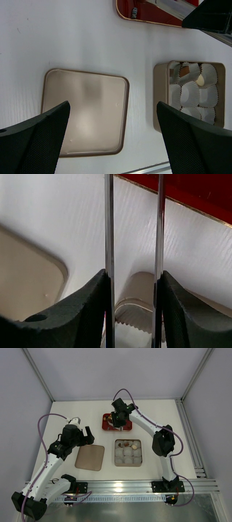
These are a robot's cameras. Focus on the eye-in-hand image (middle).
Find the distance between the point at (181, 186) and the camera.
(A) 0.149 m (B) 0.217 m (C) 0.315 m

(B)

Find the distance between the point at (223, 302) and the camera.
(A) 0.145 m (B) 0.261 m

(B)

Find the distance between the point at (84, 340) and the camera.
(A) 0.049 m (B) 0.083 m (C) 0.140 m

(B)

Find the distance between the point at (18, 266) and the camera.
(A) 0.200 m (B) 0.331 m

(B)

Find the distance between the point at (63, 211) and the camera.
(A) 0.272 m (B) 1.032 m (C) 0.530 m (D) 0.140 m

(A)

Find the distance between the point at (194, 317) and the camera.
(A) 0.016 m (B) 0.007 m (C) 0.035 m (D) 0.075 m

(D)

What is the distance between the camera and the point at (197, 247)?
(A) 0.522 m (B) 0.241 m

(B)

